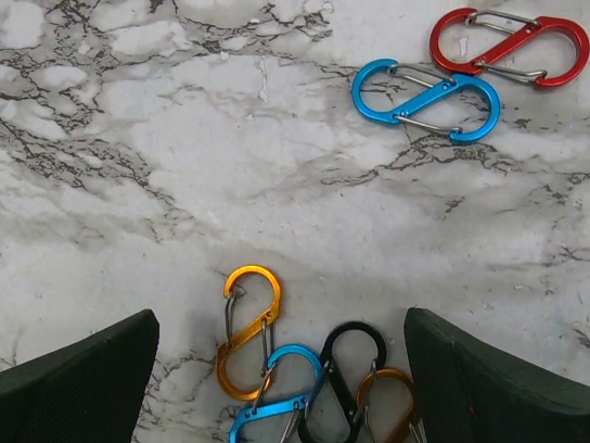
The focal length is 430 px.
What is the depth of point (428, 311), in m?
0.141
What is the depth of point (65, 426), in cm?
8.9
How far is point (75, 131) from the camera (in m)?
0.179
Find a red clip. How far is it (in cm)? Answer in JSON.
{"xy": [542, 24], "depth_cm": 14.0}
